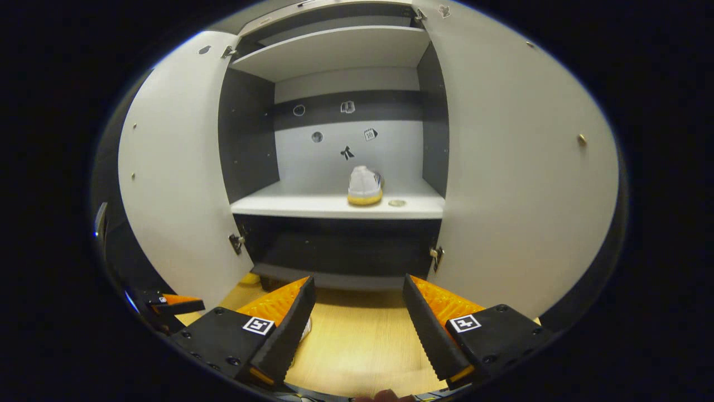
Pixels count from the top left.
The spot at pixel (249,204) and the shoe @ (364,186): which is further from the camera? The spot at pixel (249,204).
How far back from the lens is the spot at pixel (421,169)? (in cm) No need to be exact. About 53 cm.
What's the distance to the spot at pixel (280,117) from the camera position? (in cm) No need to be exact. About 50 cm.
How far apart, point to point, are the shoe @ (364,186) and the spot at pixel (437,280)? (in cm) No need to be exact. About 25 cm.
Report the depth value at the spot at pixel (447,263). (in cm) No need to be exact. About 26 cm.
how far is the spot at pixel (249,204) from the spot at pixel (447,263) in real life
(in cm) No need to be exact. About 43 cm.
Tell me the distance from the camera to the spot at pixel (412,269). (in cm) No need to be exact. About 39 cm.
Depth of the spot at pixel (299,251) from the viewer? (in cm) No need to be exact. About 49 cm.
